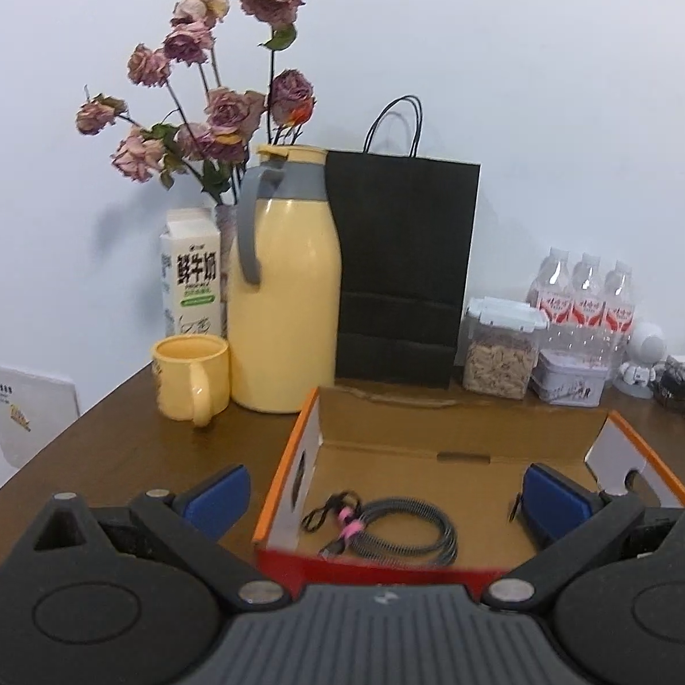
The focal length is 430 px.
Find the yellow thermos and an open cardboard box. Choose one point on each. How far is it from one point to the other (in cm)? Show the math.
Yellow thermos: pixel (288, 288), depth ≈ 45.3 cm
Open cardboard box: pixel (466, 438), depth ≈ 43.8 cm
Gap across the image ≈ 24.8 cm
Depth gap = 45.3 - 43.8 = 1.5 cm
Distance = √(gap across the image² + depth gap²) = √(24.8² + 1.5²) = 24.8 cm
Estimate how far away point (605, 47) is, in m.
0.522
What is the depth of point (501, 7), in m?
0.513
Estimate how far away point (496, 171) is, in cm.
62.5
